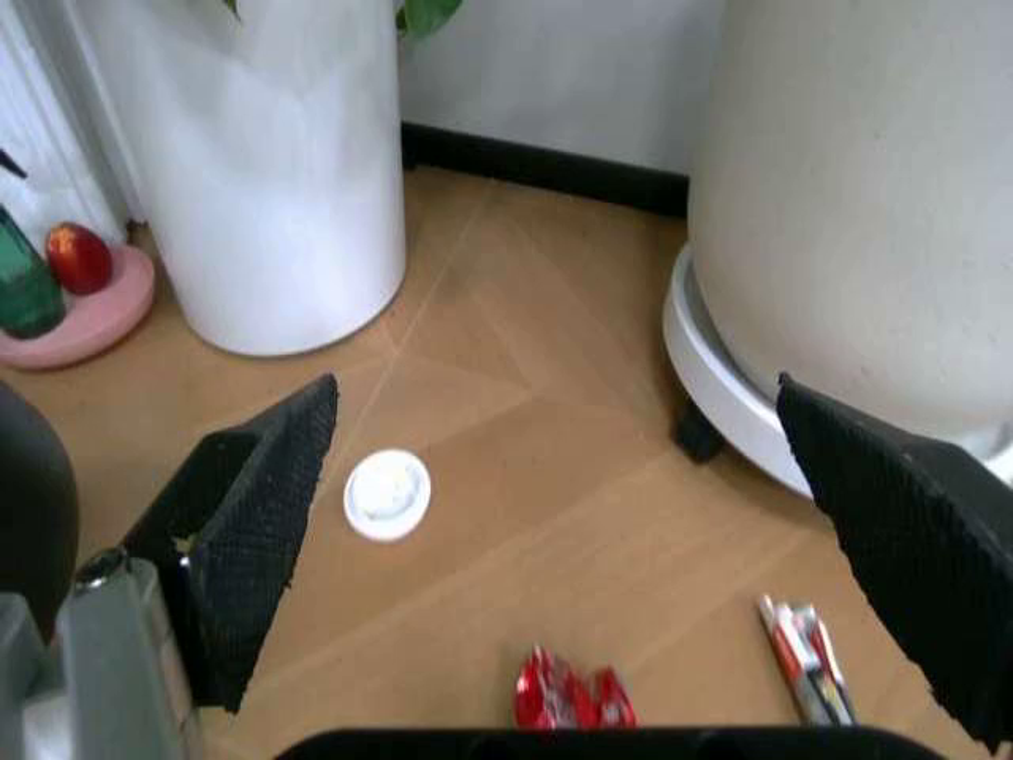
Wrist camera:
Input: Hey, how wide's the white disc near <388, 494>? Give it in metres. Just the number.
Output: 0.094
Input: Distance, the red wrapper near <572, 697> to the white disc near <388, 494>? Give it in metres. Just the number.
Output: 0.255
